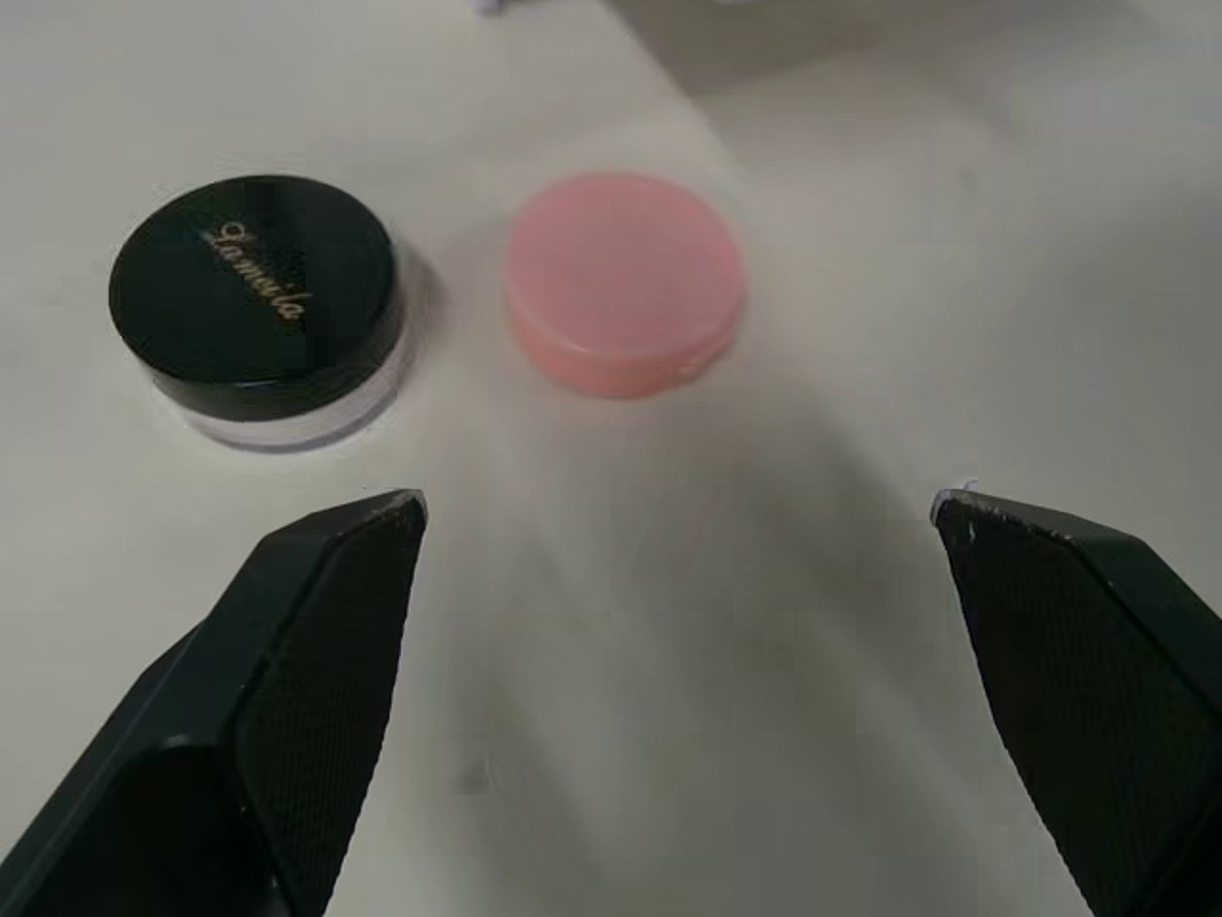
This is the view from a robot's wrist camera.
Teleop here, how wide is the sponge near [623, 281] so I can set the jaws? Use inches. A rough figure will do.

Around 2in, I'd say.

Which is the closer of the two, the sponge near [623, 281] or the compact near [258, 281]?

Looks like the compact.

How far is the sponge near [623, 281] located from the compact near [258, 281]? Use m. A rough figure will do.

Roughly 0.08m in a straight line.

